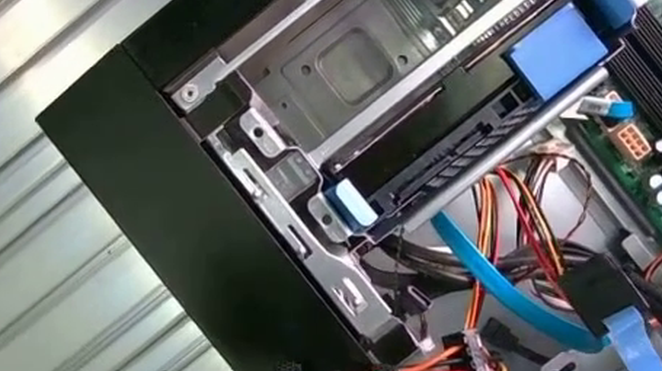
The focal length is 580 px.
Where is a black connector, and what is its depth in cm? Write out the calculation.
Position in the image: (597, 287)
Edges: (575, 311), (626, 277)
Size in pixels = sqrt((626 - 575)^2 + (311 - 277)^2) = 61 px
Actual size ≈ 1.4 cm
Depth = focal length * actual size / size in pixels = 580 * 1.4 / 61 = 13.3 cm
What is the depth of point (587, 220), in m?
0.340
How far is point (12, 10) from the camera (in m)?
0.355
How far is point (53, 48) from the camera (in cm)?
35.5
